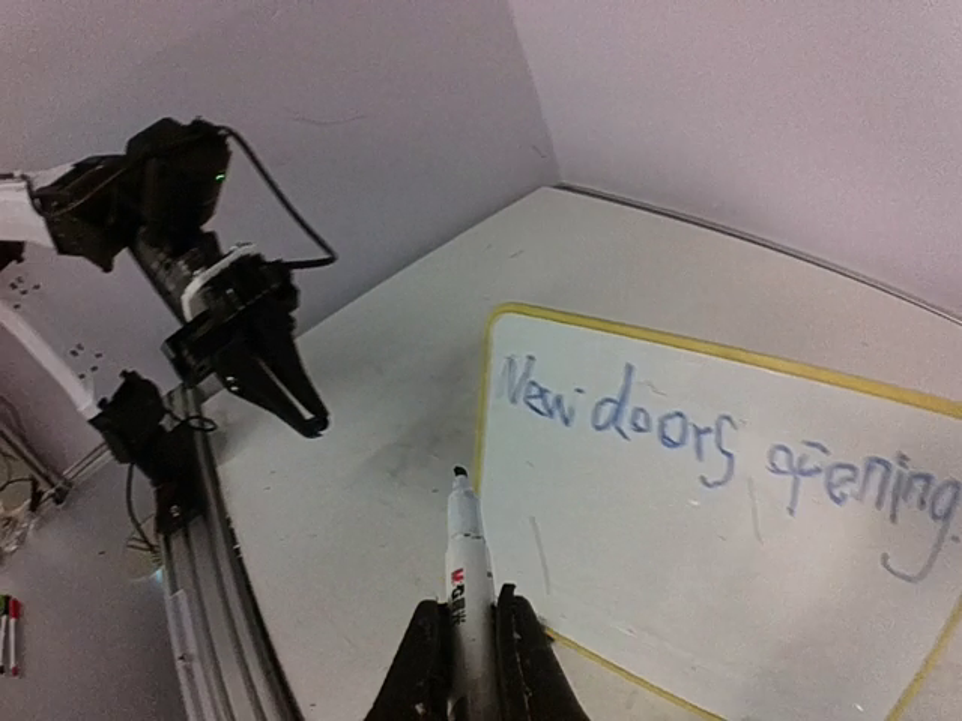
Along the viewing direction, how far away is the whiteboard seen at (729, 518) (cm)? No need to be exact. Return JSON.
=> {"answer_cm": 22}
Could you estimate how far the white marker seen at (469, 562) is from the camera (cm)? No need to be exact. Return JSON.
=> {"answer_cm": 10}
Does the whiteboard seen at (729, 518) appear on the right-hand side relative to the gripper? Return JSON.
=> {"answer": true}
